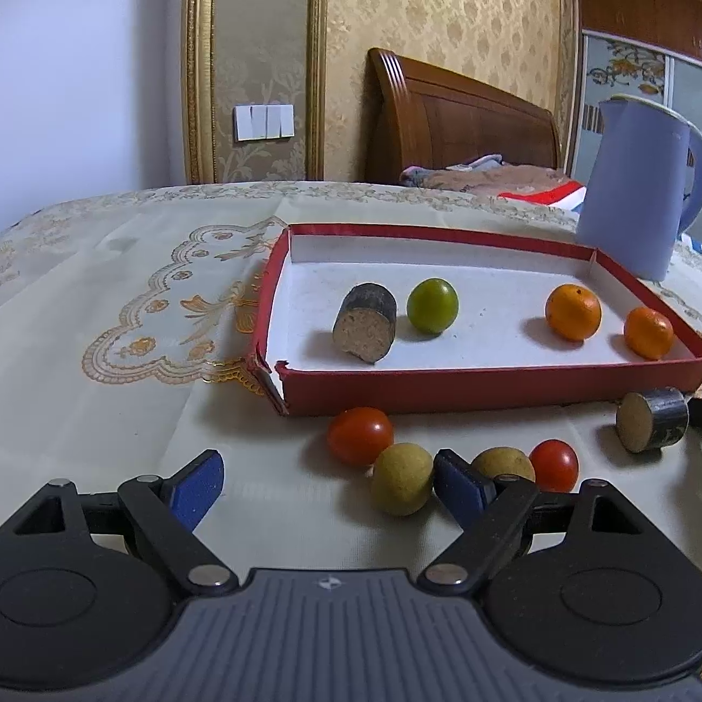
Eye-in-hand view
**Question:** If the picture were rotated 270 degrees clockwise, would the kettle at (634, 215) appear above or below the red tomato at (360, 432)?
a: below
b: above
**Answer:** b

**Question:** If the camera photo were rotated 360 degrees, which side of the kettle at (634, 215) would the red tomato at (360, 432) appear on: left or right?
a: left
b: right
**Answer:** a

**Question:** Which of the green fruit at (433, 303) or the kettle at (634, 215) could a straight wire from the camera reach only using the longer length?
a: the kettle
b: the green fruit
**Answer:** a

